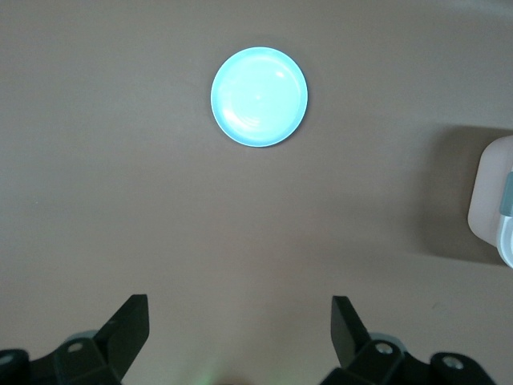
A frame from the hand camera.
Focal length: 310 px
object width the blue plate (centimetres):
19
